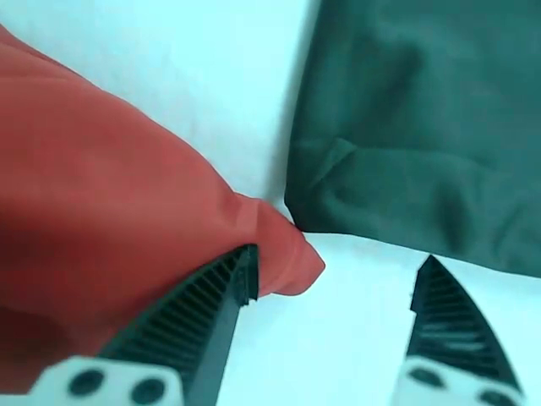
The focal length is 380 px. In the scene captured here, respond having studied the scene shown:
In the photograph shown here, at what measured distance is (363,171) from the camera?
0.143m

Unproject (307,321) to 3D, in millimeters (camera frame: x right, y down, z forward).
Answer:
(13, 56, 181)

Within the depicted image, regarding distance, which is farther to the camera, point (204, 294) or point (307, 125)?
point (307, 125)

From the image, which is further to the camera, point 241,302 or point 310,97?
point 310,97

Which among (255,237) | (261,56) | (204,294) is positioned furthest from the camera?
(261,56)

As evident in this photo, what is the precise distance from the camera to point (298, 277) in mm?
150

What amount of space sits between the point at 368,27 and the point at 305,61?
1.13 inches

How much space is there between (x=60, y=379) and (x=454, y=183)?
13.2 centimetres

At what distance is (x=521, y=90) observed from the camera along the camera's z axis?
0.155m

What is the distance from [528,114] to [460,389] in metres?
0.129

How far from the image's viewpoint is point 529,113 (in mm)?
155

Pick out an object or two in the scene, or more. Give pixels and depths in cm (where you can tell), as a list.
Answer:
- red fabric shirt (102,220)
- folded dark green fabric shirt (423,127): 14.4 cm

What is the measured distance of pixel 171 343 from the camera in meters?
0.089

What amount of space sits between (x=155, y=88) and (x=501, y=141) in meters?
0.142

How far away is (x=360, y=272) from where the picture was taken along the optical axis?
0.178 m

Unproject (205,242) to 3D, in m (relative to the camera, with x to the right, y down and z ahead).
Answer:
(-0.025, 0.013, 0.127)

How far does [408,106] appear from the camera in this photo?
0.145 meters

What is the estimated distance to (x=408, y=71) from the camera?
0.147 m
